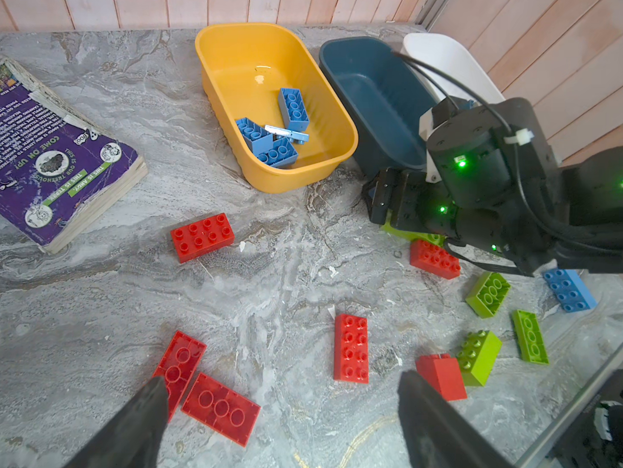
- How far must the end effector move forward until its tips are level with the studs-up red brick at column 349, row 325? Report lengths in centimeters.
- approximately 17.6 centimeters
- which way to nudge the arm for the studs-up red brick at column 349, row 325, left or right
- right
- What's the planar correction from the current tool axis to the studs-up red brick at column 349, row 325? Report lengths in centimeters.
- right: 7.6 centimeters, down: 14.8 centimeters
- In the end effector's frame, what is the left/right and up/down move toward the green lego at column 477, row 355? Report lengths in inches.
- right: 9.1 inches, down: 7.5 inches
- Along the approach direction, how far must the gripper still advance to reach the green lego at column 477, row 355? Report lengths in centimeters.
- approximately 17.2 centimeters
